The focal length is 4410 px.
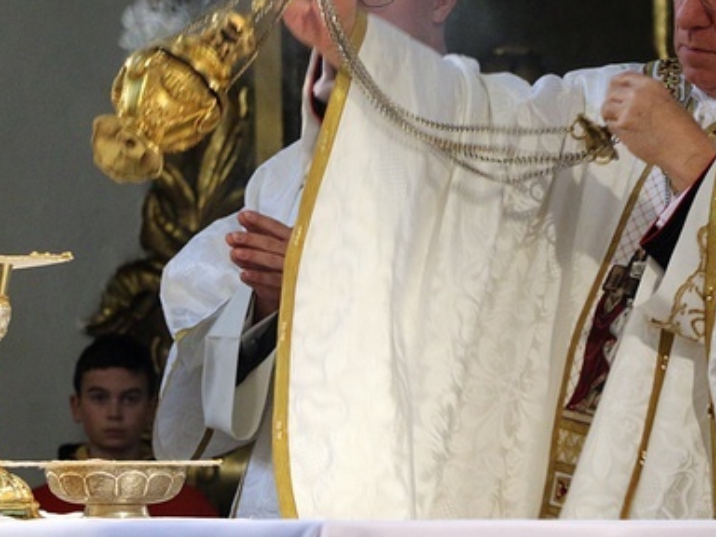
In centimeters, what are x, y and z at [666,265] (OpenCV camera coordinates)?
(49, 0, 706)

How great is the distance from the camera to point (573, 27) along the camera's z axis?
12350mm

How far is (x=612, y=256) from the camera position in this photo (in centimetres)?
765

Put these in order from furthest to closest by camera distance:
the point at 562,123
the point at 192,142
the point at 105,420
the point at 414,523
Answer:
1. the point at 105,420
2. the point at 562,123
3. the point at 192,142
4. the point at 414,523

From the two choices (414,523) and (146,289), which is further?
(146,289)

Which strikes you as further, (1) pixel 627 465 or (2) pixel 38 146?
(2) pixel 38 146

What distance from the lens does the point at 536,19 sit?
40.4 ft

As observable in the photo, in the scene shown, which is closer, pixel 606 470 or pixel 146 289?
pixel 606 470

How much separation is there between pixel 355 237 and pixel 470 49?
18.3 ft

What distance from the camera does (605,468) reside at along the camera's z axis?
7112 millimetres

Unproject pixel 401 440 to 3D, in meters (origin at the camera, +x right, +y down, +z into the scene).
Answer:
(0.06, 0.25, 6.51)

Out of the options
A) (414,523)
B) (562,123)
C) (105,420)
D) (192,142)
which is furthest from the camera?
(105,420)

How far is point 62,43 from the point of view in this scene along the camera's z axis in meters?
12.4

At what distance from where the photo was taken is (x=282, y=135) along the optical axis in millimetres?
12084

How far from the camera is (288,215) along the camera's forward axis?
8.50 metres

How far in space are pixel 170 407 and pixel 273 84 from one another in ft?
12.4

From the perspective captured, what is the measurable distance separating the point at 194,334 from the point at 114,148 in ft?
7.33

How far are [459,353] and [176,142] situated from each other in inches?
46.9

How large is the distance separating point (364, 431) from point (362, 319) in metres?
0.23

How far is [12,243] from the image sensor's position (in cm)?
1230

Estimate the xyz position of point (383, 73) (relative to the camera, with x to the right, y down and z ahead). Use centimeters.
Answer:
(4, -31, 691)

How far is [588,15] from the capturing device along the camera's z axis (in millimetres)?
12373

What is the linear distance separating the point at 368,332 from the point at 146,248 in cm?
579
